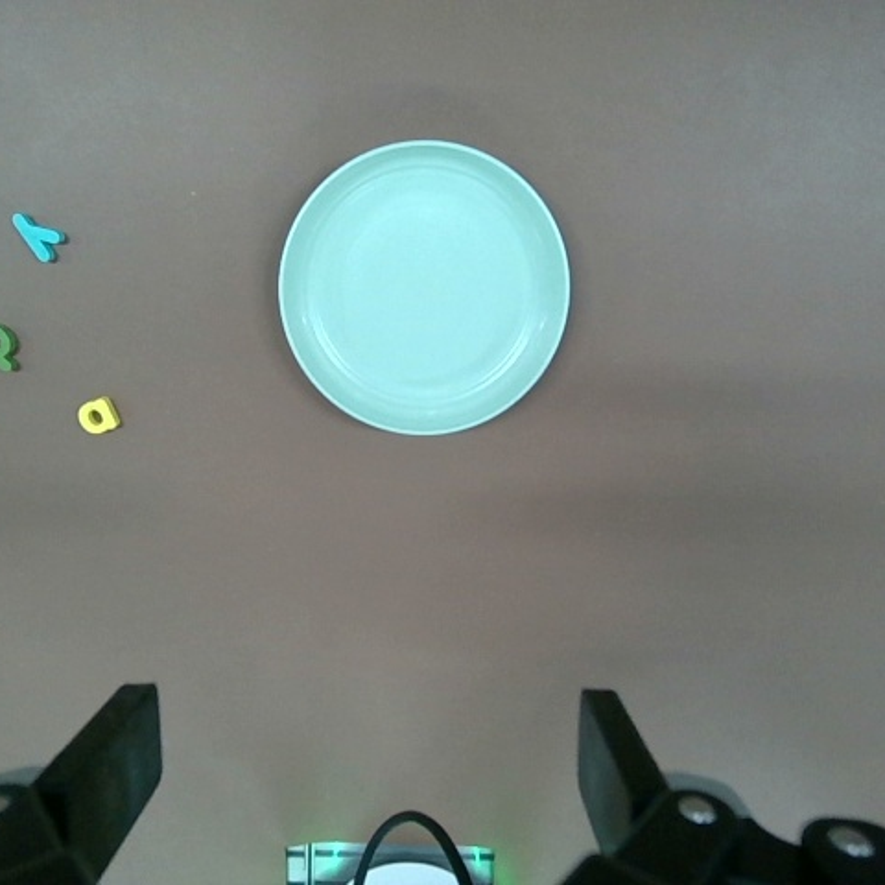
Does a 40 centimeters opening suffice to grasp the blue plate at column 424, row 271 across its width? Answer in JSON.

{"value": true}

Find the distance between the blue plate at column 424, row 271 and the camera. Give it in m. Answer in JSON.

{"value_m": 0.502}

